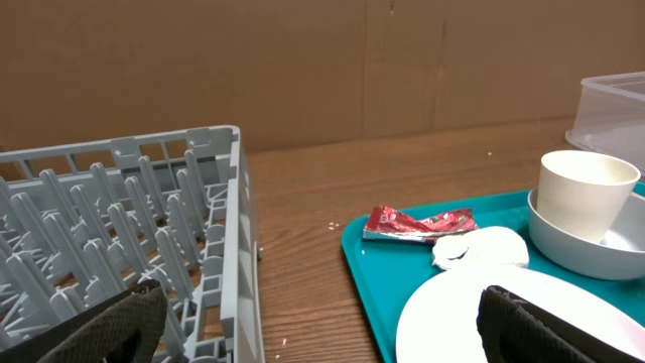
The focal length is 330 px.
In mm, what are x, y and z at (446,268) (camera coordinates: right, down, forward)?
(118, 82, 312)

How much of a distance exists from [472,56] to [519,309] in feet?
2.032

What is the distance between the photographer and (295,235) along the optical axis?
0.398 meters

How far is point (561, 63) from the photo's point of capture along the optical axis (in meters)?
0.631

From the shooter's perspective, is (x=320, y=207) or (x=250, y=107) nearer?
(x=320, y=207)

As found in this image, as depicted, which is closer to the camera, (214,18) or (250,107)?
(214,18)

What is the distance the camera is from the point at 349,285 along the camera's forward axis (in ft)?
1.059

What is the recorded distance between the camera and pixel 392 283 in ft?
1.038

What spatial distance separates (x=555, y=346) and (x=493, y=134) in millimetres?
640

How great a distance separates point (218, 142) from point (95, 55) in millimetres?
267

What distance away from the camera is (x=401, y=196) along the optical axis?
46.0 cm

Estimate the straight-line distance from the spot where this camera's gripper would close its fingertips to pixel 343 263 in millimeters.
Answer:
261

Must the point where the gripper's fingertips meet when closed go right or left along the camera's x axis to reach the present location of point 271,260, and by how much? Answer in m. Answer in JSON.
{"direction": "left", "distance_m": 0.057}

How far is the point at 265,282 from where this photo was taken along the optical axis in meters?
0.334

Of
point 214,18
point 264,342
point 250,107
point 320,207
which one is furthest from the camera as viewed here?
point 250,107

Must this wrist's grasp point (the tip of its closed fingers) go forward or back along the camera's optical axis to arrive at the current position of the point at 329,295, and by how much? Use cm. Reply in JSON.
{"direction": "forward", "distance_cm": 21.8}

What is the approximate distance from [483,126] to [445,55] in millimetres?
175

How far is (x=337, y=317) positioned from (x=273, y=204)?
0.691ft

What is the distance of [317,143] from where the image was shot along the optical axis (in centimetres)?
63.3

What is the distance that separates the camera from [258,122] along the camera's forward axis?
0.594 meters

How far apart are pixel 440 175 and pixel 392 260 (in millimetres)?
212

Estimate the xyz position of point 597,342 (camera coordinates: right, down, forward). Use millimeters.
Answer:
(53, 31, 62)

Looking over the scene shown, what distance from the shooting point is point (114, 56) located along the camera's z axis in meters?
0.506

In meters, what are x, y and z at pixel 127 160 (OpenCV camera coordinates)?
(-0.252, -0.028, 0.418)

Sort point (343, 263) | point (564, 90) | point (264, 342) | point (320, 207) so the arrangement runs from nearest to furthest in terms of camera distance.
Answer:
point (264, 342) < point (343, 263) < point (320, 207) < point (564, 90)

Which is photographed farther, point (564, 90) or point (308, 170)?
point (564, 90)

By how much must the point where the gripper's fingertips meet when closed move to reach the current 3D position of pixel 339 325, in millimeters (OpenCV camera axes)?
(14, 90, 189)
